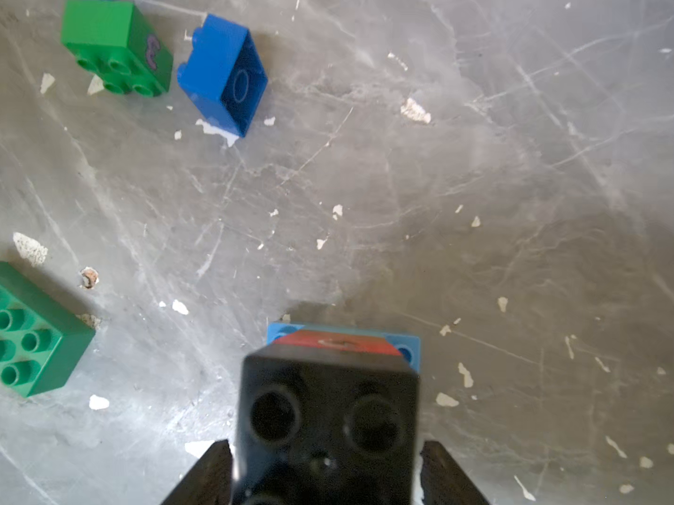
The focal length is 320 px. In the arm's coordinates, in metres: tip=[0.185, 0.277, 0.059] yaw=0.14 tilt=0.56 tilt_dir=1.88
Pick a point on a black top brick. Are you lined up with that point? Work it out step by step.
Black top brick: pixel (325, 457)
Spot straight below the gripper: (321, 459)
Offset right in the image ≈ 0.002 m
Offset up in the image ≈ 0.010 m
Image right, in the arm's axes = (cos(yaw), sin(yaw)) = (cos(0.14), sin(0.14)) = (0.990, 0.140)
Image up, in the arm's axes = (-sin(yaw), cos(yaw)) = (-0.140, 0.990)
Move = offset right × image right + offset up × image up = 0.002 × (0.990, 0.140) + 0.010 × (-0.140, 0.990) = (0.001, 0.010) m
Goal = tip + move = (0.185, 0.277) + (0.001, 0.010) = (0.186, 0.287) m
Distance to move = √(0.001² + 0.010²) = 0.010 m
Lined up (within 0.02 m)? 0.010 < 0.02, so yes
